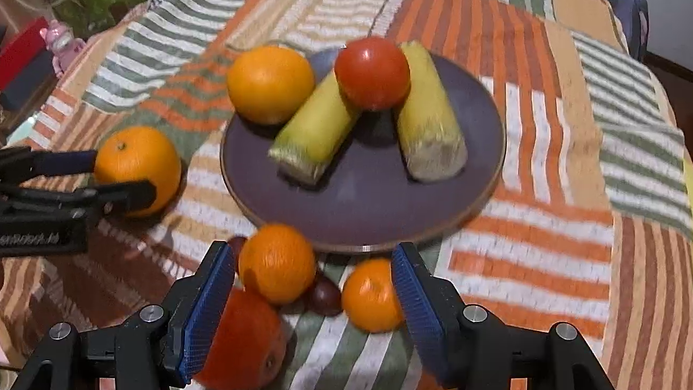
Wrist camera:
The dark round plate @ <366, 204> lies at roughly 18.9 cm from the camera.
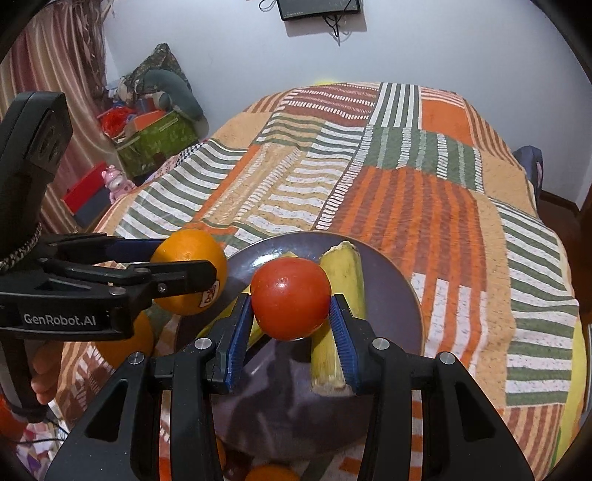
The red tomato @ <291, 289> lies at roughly 10.7 cm from the camera.
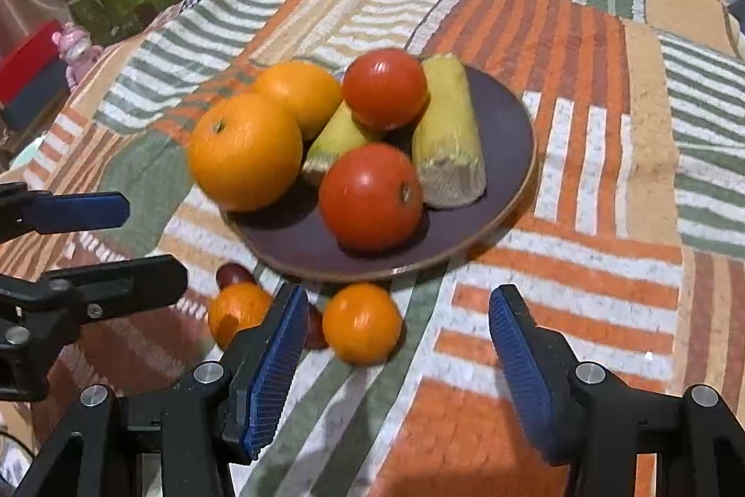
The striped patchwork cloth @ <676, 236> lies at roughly 18.7 cm from the camera.
